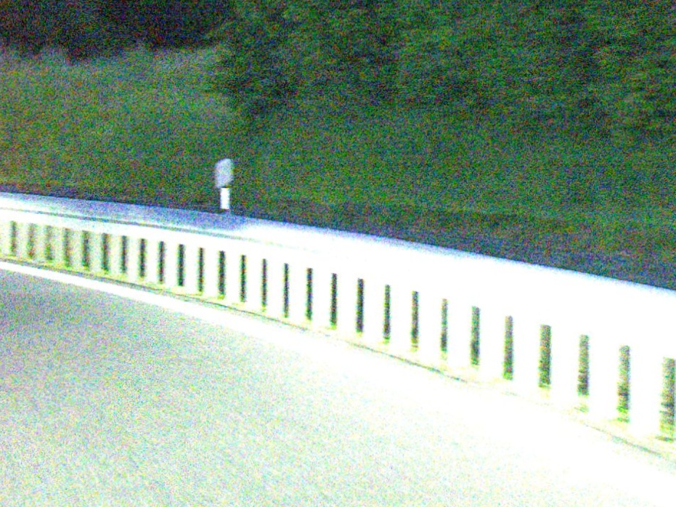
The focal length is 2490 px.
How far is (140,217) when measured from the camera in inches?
954

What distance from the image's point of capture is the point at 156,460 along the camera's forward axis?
11690 millimetres

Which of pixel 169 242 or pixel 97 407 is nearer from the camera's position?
pixel 97 407

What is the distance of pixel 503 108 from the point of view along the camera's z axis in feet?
81.9

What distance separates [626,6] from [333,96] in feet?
25.6

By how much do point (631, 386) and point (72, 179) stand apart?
65.0 feet

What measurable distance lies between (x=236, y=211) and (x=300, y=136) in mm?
3299

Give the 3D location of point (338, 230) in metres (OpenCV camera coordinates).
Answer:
(0.01, -0.19, 21.37)

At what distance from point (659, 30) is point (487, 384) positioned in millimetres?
6495

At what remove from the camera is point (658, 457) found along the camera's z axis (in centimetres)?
1153

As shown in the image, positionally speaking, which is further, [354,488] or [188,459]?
[188,459]

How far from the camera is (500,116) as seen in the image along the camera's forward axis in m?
24.9

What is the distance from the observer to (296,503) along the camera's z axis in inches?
408

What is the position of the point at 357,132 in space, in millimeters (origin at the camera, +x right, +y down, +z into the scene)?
(204, -1252, 25949)

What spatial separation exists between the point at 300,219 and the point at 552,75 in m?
2.86

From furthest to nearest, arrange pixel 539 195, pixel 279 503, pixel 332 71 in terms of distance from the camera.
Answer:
pixel 332 71
pixel 539 195
pixel 279 503

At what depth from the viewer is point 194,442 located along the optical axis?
12283 mm

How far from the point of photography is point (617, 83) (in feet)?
71.8

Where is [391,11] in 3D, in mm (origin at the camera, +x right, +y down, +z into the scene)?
(564, -2520, 25993)

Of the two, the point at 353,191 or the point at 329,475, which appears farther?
the point at 353,191

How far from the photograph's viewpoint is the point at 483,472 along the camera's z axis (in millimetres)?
11055

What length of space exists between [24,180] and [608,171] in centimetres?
1534

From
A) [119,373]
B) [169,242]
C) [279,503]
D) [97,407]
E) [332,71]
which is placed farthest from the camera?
[332,71]
